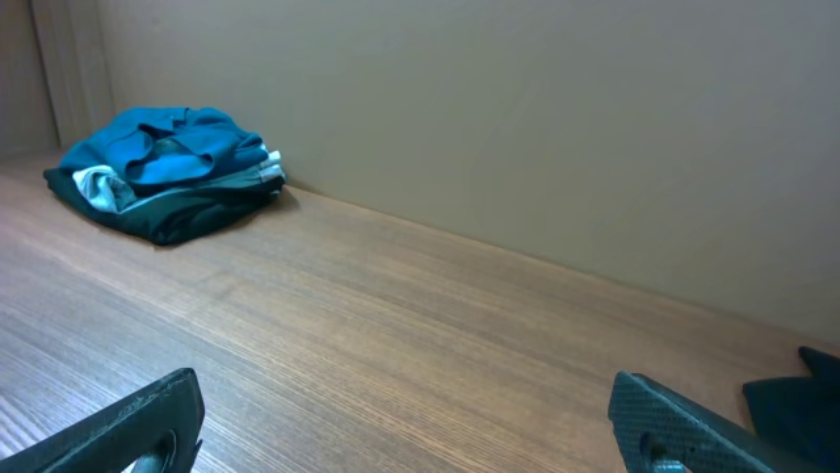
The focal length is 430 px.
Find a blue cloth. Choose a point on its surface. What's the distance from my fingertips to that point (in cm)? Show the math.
Where the fingertips would meet: at (414, 392), depth ≈ 9.5 cm
Blue cloth: at (171, 146), depth ≈ 60.2 cm
Forward = object depth - fingertip depth = 60.2 - 9.5 = 50.7 cm
Right of the fingertips ≈ -34.8 cm
Down from the fingertips ≈ -16.1 cm
Straight-line distance = √(forward² + right² + down²) = √(50.7² + (-34.8)² + (-16.1)²) = 63.6 cm
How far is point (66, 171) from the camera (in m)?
0.60
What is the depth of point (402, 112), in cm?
63.8
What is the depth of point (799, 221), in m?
0.48
